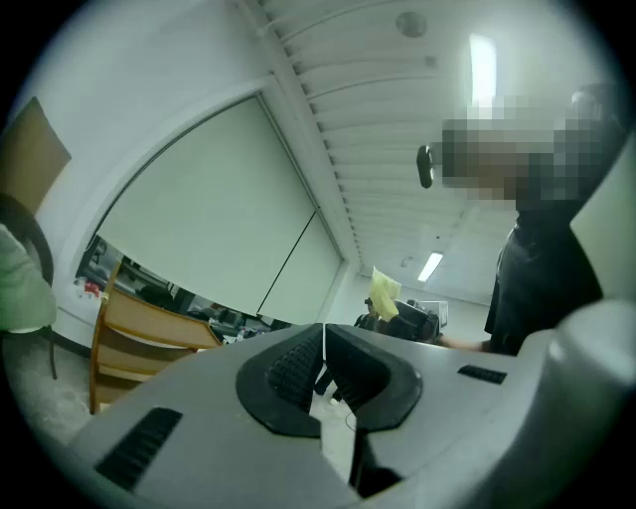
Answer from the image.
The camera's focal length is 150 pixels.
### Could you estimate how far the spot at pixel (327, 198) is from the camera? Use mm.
About 2107 millimeters

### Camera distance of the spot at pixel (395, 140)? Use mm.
About 1255 millimeters

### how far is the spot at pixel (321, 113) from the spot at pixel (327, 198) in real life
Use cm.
About 109.8 centimeters

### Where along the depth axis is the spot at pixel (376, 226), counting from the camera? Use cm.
About 250.8 centimeters

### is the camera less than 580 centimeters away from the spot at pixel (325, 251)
Yep

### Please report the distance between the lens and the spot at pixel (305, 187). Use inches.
About 79.1 inches

